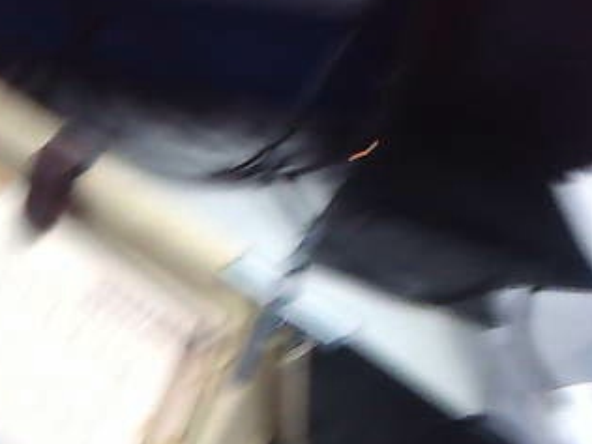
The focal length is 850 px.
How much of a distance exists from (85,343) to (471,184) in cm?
32.1

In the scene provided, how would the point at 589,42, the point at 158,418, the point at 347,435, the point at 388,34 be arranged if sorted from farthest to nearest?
the point at 388,34 > the point at 589,42 > the point at 347,435 > the point at 158,418

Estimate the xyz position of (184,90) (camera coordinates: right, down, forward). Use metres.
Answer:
(-0.090, -0.106, 0.687)

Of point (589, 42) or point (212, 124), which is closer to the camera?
point (589, 42)

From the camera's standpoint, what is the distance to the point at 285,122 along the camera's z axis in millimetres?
679

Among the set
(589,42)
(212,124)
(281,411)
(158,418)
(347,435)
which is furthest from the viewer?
(212,124)

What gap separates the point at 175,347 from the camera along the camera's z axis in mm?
291

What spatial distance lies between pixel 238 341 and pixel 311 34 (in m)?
0.425

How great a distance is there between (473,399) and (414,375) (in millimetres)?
34

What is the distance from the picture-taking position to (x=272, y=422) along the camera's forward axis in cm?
36.6

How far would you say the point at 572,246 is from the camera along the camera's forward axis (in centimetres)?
56.4

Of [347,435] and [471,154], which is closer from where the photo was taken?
[347,435]

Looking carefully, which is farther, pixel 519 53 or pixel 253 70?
pixel 253 70

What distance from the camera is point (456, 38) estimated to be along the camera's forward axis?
1.662ft

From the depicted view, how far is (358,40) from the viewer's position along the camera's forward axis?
25.15 inches

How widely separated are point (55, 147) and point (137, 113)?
13.57 inches

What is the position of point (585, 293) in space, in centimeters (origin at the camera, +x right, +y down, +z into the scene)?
(18.3, 4.6, 55.8)

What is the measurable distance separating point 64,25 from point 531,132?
0.349 metres

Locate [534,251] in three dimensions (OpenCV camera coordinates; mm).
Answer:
(156, 20, 574)

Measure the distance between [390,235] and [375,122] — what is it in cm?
7.8

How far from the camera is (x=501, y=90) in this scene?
518 millimetres

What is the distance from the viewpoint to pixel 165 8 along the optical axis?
2.129 ft

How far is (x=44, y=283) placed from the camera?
1.039 ft
